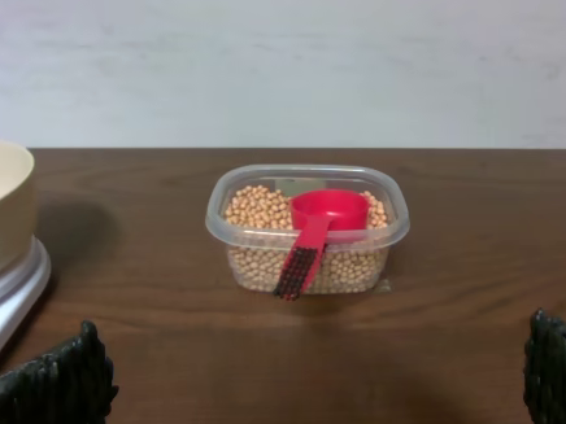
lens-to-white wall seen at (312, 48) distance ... 54.5 cm
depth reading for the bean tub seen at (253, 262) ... 32.5 cm
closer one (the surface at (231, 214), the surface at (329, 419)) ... The surface at (329, 419)
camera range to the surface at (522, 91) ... 57.4 cm
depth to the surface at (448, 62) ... 55.4 cm
